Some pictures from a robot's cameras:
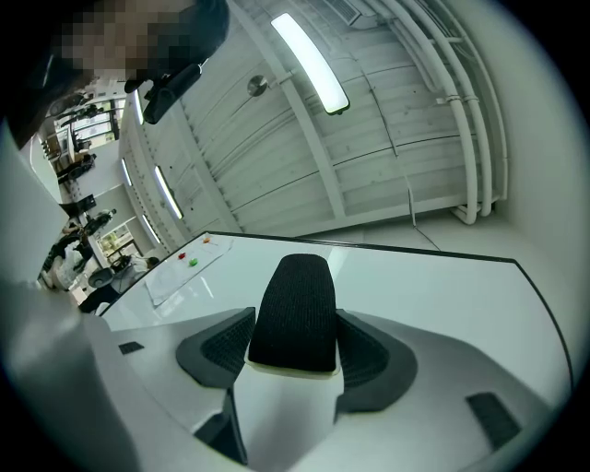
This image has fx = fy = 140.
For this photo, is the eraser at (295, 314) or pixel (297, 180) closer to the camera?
the eraser at (295, 314)
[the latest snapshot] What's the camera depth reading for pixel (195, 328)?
6.1 centimeters
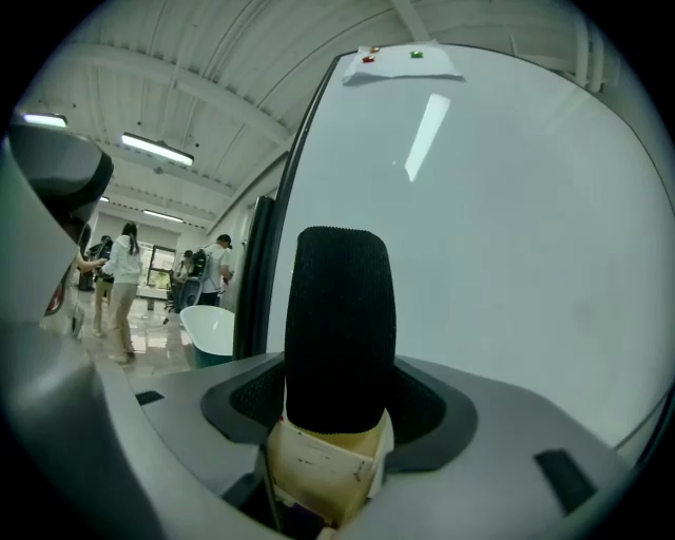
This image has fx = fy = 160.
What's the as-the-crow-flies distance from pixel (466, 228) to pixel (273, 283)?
17.4 centimeters
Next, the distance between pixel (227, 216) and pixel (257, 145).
223.7 centimeters
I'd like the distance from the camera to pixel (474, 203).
9.3 centimeters
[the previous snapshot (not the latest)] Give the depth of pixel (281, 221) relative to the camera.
188.2 centimeters
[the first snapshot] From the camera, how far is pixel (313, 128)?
99.8 centimeters
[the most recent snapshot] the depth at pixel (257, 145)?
170.2 centimeters
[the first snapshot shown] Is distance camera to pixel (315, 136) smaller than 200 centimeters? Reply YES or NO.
YES
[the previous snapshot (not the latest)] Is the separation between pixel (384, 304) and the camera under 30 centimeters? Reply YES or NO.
YES
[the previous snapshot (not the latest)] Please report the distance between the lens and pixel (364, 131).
100.5 centimeters
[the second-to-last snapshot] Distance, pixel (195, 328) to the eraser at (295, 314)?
6.7 centimeters
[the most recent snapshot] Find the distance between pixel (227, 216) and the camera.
326.4 centimeters
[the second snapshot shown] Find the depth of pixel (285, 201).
16.2 centimeters
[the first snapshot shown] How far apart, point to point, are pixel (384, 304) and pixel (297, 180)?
152.0 centimeters
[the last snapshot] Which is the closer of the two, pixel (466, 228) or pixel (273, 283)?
pixel (466, 228)
